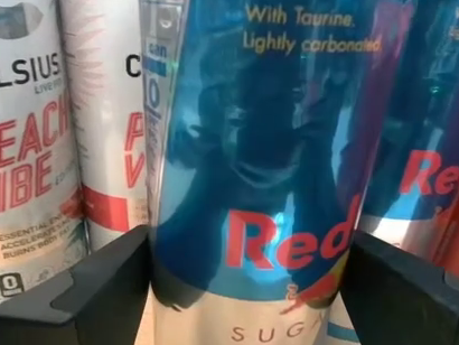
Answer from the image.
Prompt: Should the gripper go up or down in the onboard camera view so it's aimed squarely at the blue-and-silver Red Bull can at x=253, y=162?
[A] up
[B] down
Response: A

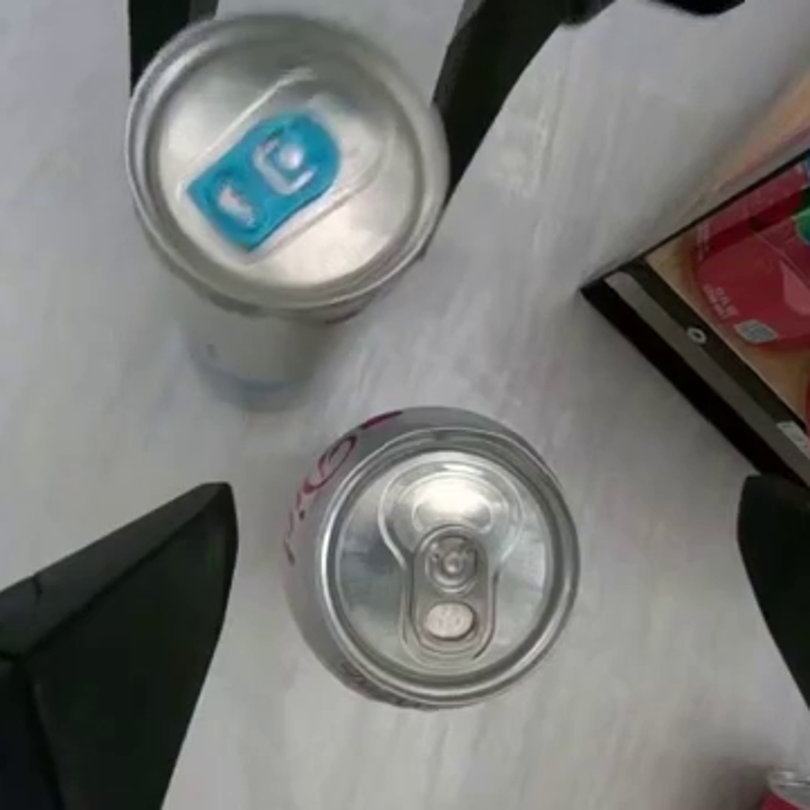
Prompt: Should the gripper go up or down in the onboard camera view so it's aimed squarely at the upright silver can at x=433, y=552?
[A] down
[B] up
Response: A

